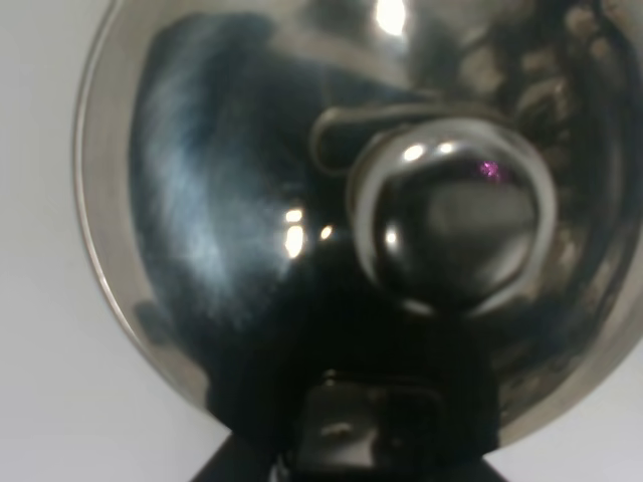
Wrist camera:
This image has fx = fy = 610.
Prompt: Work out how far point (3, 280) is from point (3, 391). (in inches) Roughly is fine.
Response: 2 inches

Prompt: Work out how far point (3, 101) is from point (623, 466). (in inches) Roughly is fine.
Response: 11 inches

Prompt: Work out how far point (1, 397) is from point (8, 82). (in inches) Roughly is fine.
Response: 6 inches

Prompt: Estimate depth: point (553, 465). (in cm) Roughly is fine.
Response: 24 centimeters

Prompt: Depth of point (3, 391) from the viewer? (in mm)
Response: 280 millimeters

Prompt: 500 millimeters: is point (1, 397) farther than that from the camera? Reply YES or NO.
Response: NO

